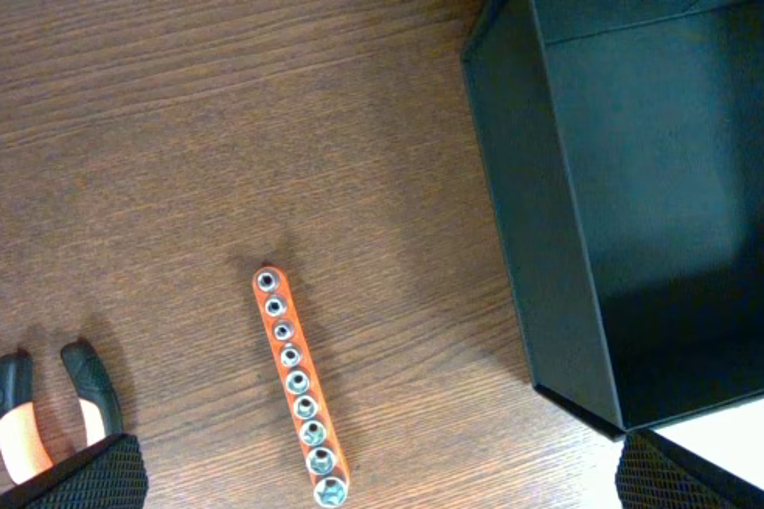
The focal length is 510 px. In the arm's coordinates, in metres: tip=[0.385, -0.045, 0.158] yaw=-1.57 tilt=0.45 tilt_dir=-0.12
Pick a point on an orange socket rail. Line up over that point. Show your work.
Orange socket rail: pixel (326, 464)
Going straight down, the gripper lands at: (363, 342)
Error right in the image: about -0.017 m
Error up in the image: about -0.056 m
Image right, in the arm's axes = (cos(yaw), sin(yaw)) = (cos(-1.57), sin(-1.57)) = (0.001, -1.000)
Image up, in the arm's axes = (-sin(yaw), cos(yaw)) = (1.000, 0.001)
Move = error right * image right + error up * image up = -0.017 * (0.001, -1.000) + (-0.056) * (1.000, 0.001) = (-0.056, 0.017) m
Goal = tip + move = (0.385, -0.045) + (-0.056, 0.017) = (0.329, -0.028) m
Distance to move = sqrt((-0.056)^2 + 0.017^2) = 0.059 m
Lined up before moving (within 0.02 m)? 0.059 >= 0.02, so no
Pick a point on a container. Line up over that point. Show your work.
Container: pixel (679, 115)
Going straight down, the gripper lands at: (363, 342)
Error right in the image: about 0.170 m
Error up in the image: about 0.125 m
Image right, in the arm's axes = (cos(yaw), sin(yaw)) = (cos(-1.57), sin(-1.57)) = (0.001, -1.000)
Image up, in the arm's axes = (-sin(yaw), cos(yaw)) = (1.000, 0.001)
Move = error right * image right + error up * image up = 0.170 * (0.001, -1.000) + 0.125 * (1.000, 0.001) = (0.125, -0.170) m
Goal = tip + move = (0.385, -0.045) + (0.125, -0.170) = (0.510, -0.215) m
Distance to move = sqrt(0.125^2 + (-0.170)^2) = 0.211 m
Lined up before moving (within 0.02 m)? 0.211 >= 0.02, so no
